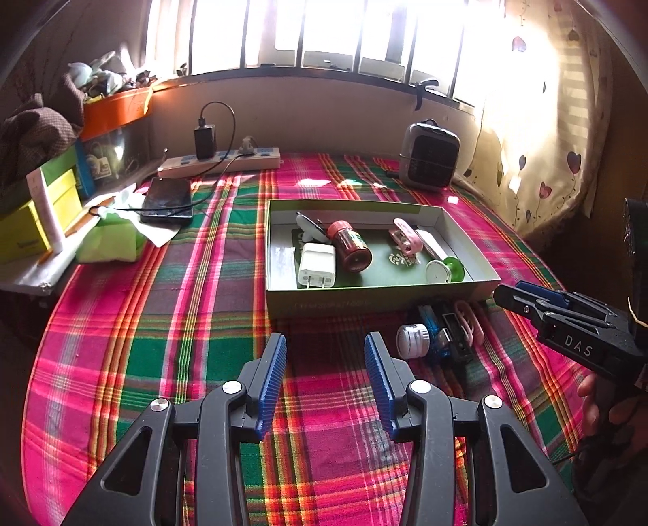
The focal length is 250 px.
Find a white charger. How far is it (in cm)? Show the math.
Position in the image: (318, 258)
Endpoints: (299, 265), (334, 266)
Apparent span = √((334 − 299)² + (266 − 265)²) = 35 px
Actual span ≈ 3.2 cm
Depth = focal length × actual span / apparent span = 250 × 3.2 / 35 = 22.9 cm
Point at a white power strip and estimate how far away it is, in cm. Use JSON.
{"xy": [266, 158], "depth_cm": 43.7}
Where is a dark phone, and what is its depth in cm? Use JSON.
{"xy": [165, 192], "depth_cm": 31.5}
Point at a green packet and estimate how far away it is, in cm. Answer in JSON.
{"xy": [113, 240], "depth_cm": 20.4}
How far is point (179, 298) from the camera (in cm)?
20.8
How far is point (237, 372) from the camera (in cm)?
16.7
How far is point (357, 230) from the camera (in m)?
0.313
